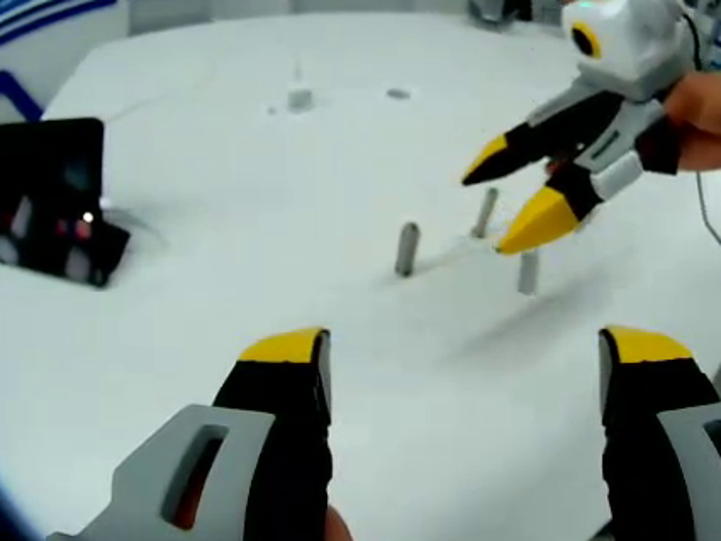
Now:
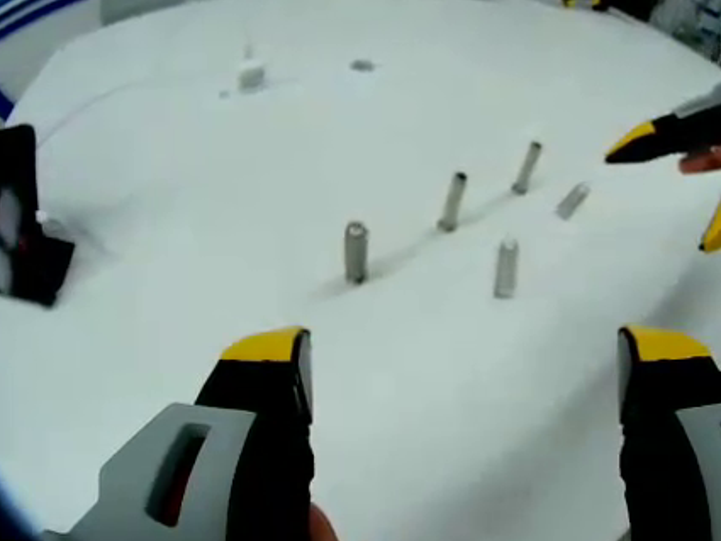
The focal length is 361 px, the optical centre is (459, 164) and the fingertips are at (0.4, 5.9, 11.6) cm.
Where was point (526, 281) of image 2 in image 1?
[546, 284]
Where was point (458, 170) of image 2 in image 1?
[491, 186]
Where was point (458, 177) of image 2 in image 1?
[491, 191]
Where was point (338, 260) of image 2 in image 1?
[391, 254]
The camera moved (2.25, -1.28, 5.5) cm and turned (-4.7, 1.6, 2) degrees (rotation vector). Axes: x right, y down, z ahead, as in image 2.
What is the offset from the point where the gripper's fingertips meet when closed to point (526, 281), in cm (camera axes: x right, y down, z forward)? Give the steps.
Same point in image 1: (546, 284)
Lens distortion: small
With the camera's turn undone = (546, 284) rotated by (4.7, -1.6, -2) degrees = (537, 248)
Parallax in y = 248 − 281 = -33 px
Pixels from centre = 248 − 164 = 84 px
Depth = (focal length × move down − pixels from centre × move ahead) / parallax = (361 × (-1.28) − 84 × 5.5) / (-33) = (-462.08 − 462) / (-33) = -924.08 / (-33) = 28.0 cm
Right of the camera ≈ 5.5 cm
Down from the camera ≈ 9.5 cm
From the fingertips = (right, down, depth) − fingertips = (5.5, 9.5, 28.0) − (0.4, 5.9, 11.6) = (5.1, 3.6, 16.4) cm
Would closing now pinch that exact spot? no
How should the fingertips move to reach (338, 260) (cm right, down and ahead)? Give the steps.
Same point in image 1: (391, 254)
Lens distortion: too large to triangulate
Estimated depth ≈ 25.9 cm
Right of the camera ≈ -9.2 cm
Down from the camera ≈ 7.3 cm
From the fingertips = (right, down, depth) − fingertips = (-9.2, 7.3, 25.9) − (0.4, 5.9, 11.6) = (-9.6, 1.4, 14.3) cm
Would closing now pinch that exact spot? no
